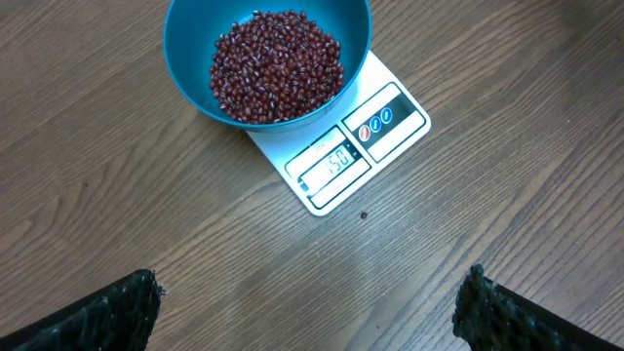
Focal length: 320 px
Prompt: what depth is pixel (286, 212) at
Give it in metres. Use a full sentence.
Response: In this image, the depth of pixel (286, 212) is roughly 0.319 m.

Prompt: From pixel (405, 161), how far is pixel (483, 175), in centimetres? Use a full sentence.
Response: The distance from pixel (405, 161) to pixel (483, 175) is 7.8 cm.

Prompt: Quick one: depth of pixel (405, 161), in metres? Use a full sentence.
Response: The range from the camera to pixel (405, 161) is 0.323 m.

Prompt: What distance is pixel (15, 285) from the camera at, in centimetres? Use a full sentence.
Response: The distance from the camera to pixel (15, 285) is 32.0 cm.

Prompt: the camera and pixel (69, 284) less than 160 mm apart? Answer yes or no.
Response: No

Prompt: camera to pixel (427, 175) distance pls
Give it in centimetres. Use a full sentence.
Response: In this image, the depth of pixel (427, 175) is roughly 31.8 cm.

